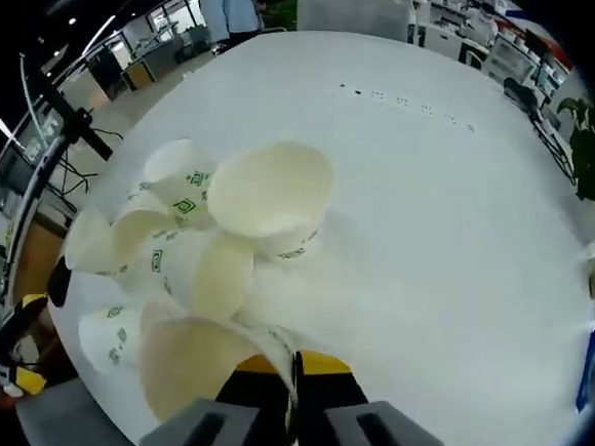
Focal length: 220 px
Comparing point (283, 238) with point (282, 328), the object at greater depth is point (282, 328).
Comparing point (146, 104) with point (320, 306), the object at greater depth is point (146, 104).
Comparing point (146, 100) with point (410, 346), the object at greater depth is point (146, 100).
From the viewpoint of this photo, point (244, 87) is 36 centimeters away.
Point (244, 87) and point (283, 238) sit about 39 centimeters from each other.
